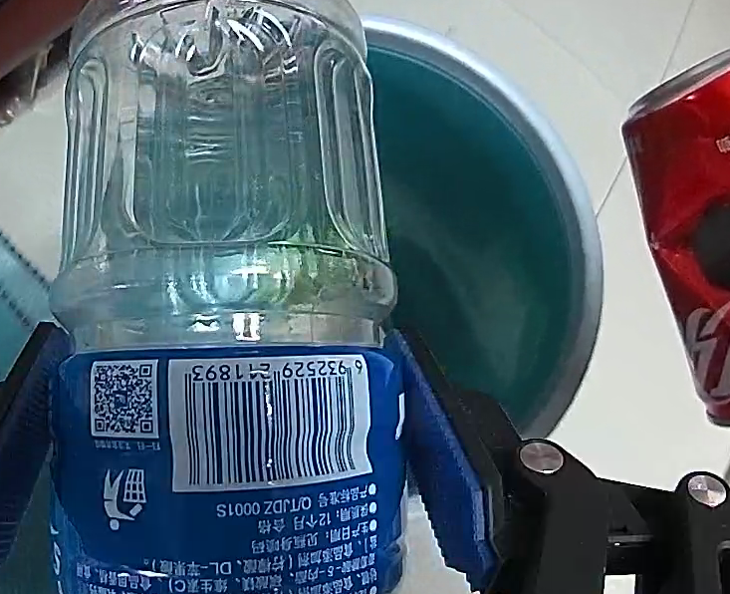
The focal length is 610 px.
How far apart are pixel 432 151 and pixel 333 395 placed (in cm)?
27.2

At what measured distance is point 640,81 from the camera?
91.1 cm

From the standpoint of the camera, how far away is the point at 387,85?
307mm

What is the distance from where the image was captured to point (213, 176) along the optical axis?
0.091 meters

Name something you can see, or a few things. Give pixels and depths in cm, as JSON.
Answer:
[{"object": "teal bin", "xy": [528, 234], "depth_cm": 31.7}, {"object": "empty bottle", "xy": [226, 255], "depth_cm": 9.0}]

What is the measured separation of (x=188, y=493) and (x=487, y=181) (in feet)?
0.922

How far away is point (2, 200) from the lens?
0.613m

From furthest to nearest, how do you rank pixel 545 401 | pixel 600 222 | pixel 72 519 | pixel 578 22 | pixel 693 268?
pixel 578 22 > pixel 600 222 > pixel 545 401 > pixel 693 268 > pixel 72 519

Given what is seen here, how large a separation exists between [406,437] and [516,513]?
31 millimetres

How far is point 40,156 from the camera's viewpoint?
0.637m

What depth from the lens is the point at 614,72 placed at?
0.900m

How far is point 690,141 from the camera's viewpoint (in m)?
0.140

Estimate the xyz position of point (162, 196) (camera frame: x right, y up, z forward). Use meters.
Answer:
(-0.031, 0.015, 0.089)

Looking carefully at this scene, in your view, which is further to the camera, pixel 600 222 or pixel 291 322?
pixel 600 222

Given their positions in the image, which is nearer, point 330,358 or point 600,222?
point 330,358

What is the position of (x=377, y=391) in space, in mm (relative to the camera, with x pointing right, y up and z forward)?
(2, -15, 97)

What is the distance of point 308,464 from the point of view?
0.087 meters

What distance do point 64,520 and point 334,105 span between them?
0.083m
